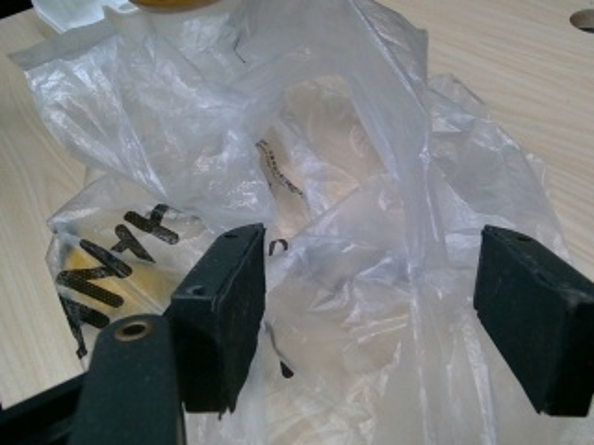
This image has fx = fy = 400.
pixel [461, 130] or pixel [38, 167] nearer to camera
pixel [461, 130]
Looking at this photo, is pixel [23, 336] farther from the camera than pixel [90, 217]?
yes
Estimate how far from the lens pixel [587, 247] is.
about 20.7 cm
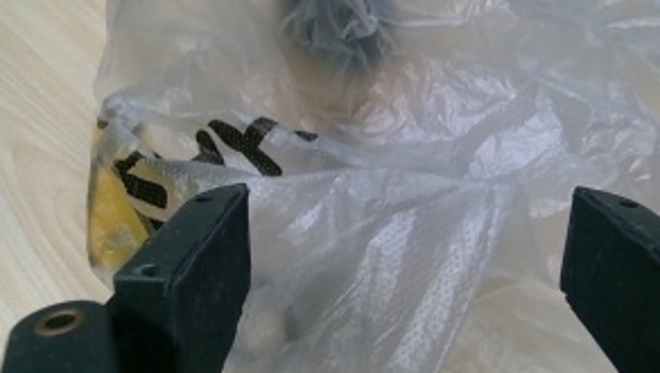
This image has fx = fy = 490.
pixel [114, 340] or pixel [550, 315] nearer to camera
pixel [114, 340]
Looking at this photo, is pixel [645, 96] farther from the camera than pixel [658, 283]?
yes
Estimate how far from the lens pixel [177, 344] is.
about 6.7 cm
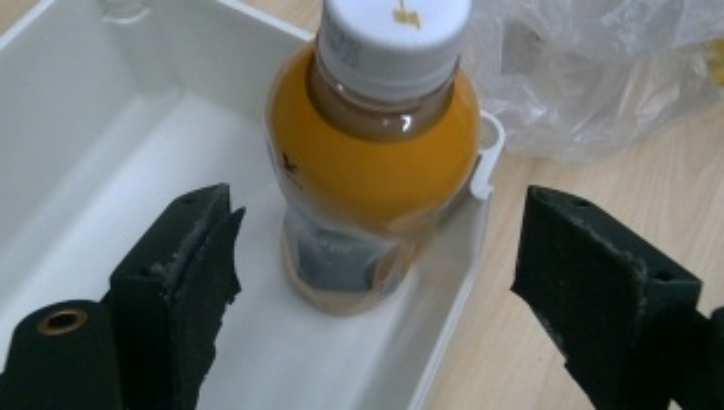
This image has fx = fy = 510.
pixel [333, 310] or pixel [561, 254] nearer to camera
pixel [561, 254]
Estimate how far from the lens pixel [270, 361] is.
about 23.0 cm
